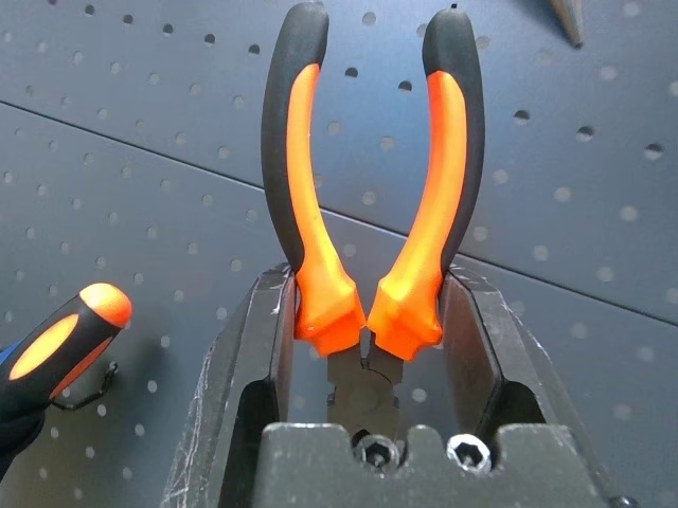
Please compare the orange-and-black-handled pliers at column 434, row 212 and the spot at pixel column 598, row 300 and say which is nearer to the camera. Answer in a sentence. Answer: The orange-and-black-handled pliers at column 434, row 212 are closest.
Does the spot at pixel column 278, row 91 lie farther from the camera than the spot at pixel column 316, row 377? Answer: No
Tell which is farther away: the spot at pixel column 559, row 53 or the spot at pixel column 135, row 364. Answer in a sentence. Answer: The more distant is the spot at pixel column 135, row 364.
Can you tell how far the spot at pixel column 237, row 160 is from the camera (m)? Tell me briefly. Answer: Looks like 0.209 m.
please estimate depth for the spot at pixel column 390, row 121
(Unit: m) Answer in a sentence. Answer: I'd say 0.193 m.
